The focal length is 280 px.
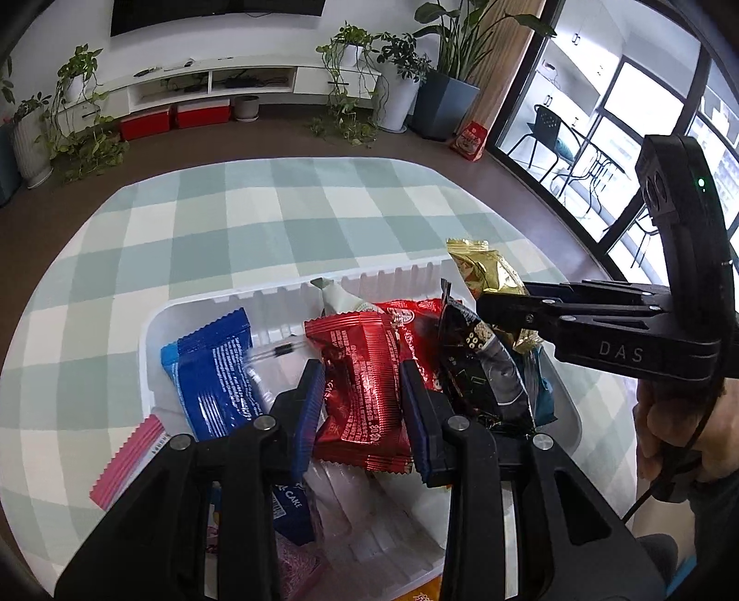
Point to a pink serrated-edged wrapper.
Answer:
(126,457)

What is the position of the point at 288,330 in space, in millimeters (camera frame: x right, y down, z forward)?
(-48, 23, 186)

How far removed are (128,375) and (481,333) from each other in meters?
0.22

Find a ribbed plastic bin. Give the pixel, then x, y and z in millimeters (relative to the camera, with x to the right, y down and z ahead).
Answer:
(148, 341), at (-120, 25, 127)

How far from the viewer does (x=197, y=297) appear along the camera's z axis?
15.2 centimetres

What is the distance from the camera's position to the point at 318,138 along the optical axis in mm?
1462

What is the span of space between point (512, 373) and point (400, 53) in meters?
2.04

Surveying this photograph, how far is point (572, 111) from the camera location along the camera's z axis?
2.03m

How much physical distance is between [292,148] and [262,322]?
1.43 m

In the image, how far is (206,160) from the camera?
3.648ft

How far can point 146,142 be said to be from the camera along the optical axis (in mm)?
1133

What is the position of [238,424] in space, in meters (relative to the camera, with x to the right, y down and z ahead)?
(-0.055, 0.058, 0.111)

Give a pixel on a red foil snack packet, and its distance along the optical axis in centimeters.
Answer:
[365, 384], 11.3 centimeters

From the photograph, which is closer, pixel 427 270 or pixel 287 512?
pixel 287 512

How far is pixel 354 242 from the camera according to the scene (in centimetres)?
26.3

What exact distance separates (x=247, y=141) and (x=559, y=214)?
2262 mm

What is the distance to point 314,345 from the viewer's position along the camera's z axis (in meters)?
0.13

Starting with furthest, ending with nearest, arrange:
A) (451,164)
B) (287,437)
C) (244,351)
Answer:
(451,164)
(244,351)
(287,437)

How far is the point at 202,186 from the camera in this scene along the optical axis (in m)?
0.25

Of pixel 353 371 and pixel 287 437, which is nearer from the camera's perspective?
pixel 287 437
